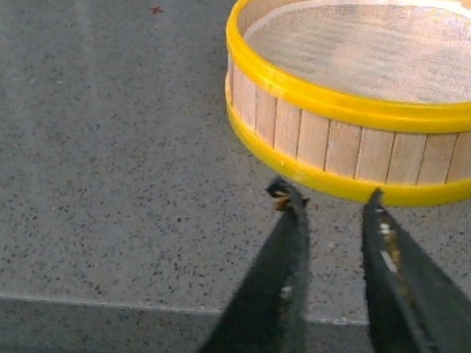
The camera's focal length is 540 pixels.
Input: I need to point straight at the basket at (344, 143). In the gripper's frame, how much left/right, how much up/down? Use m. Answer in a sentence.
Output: To line the gripper up with the basket at (344, 143) in its own frame, it should move 0.027 meters right and 0.096 meters down.
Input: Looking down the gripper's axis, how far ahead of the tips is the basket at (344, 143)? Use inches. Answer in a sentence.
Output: Counting only the direction the gripper points, the basket at (344, 143) is ahead of the jaw tips by 6.7 inches.
